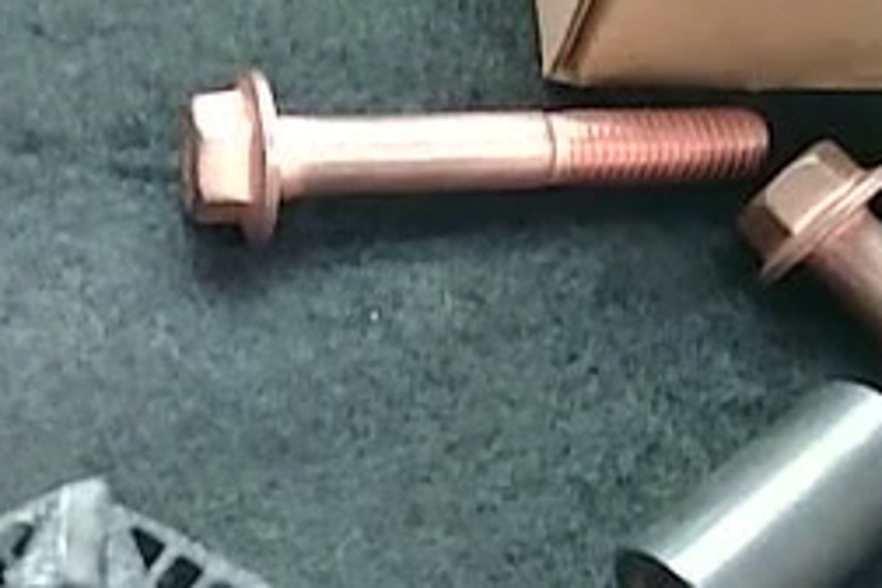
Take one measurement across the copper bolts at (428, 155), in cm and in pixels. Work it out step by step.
True size ≈ 7.2 cm
Endpoints: (183, 155), (764, 155)
Size in the image = 764 − 183 = 581 px
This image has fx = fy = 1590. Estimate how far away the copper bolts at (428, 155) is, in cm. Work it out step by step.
Depth = focal length × true size / size in the image = 1590 × 7.2 / 581 = 19.7 cm
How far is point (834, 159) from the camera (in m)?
0.187
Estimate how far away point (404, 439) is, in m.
0.181
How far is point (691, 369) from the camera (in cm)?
18.8
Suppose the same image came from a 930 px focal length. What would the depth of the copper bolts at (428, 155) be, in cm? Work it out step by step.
Depth = focal length × true size / size in the image = 930 × 7.2 / 581 = 11.5 cm
